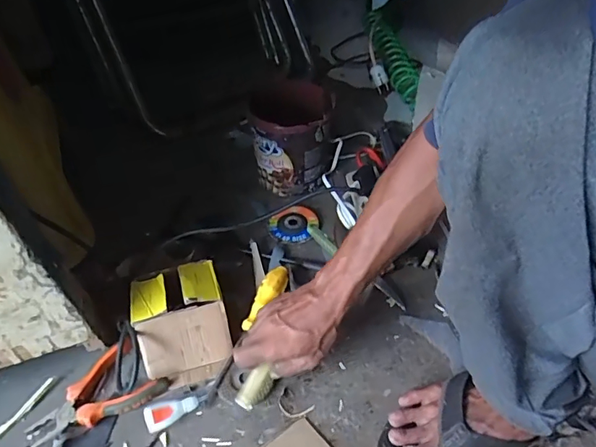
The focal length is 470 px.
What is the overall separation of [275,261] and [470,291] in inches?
16.98

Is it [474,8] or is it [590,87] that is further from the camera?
[474,8]

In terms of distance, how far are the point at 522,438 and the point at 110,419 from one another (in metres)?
0.465

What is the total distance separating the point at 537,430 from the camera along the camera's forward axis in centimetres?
48.9

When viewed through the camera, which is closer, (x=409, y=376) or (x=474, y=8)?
(x=409, y=376)

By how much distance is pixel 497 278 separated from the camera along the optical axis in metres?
0.323

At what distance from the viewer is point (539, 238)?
0.293 meters

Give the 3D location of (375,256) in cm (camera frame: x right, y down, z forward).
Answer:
(8.2, 3.5, 49.5)

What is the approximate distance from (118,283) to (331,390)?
34.3 centimetres

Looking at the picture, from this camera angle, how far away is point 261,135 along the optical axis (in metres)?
0.762

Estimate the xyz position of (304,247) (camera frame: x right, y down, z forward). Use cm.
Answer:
(1.0, 3.8, 75.0)

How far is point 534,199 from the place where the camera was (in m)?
0.268

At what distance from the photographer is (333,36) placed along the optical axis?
130.0cm

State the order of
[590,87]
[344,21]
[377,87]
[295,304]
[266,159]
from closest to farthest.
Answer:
[590,87] < [295,304] < [266,159] < [377,87] < [344,21]

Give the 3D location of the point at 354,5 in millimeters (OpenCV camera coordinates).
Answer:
(173, -671, 1437)

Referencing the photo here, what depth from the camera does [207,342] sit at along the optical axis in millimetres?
611

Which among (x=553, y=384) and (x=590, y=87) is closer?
(x=590, y=87)

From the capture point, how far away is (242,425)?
553 mm

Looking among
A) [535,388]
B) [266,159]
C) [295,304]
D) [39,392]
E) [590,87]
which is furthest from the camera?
[266,159]

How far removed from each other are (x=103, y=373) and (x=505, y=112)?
21.90 inches

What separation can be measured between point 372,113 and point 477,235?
779 millimetres

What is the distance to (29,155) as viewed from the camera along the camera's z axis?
0.629m

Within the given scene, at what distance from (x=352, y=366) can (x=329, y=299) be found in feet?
0.451
